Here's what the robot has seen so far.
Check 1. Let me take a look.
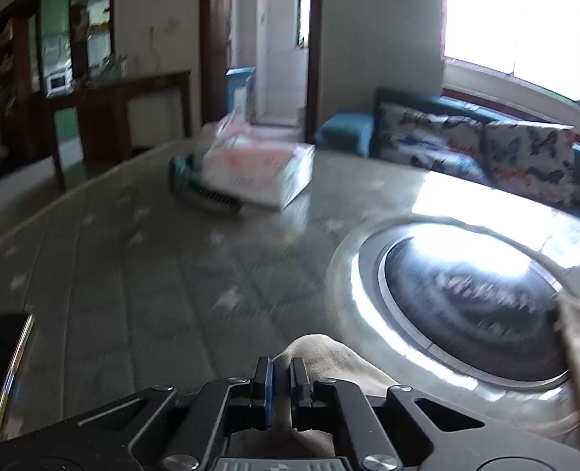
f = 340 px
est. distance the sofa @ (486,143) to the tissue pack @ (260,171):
1.80 meters.
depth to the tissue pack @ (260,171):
0.40 meters.
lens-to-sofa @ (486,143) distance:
1.69 meters.
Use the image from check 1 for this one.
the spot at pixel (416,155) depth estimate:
1.61 meters.
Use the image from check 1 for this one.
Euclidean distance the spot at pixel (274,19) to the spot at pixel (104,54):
2.22 meters.
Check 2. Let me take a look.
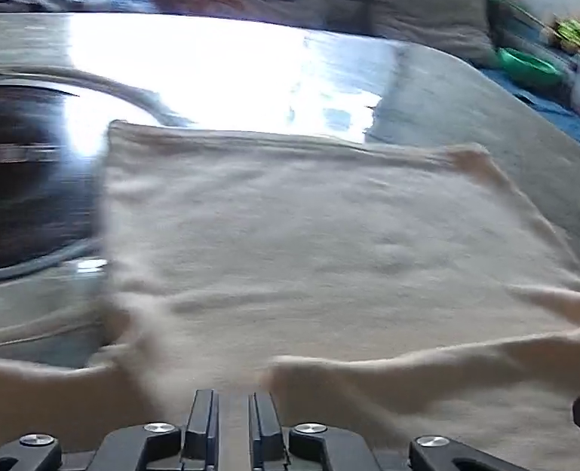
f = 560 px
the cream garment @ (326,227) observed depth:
0.30 meters.
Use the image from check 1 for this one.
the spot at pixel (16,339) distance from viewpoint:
0.19 meters.
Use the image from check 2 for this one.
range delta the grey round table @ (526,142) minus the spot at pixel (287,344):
0.29 meters.
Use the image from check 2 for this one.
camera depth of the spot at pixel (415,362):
0.20 meters.
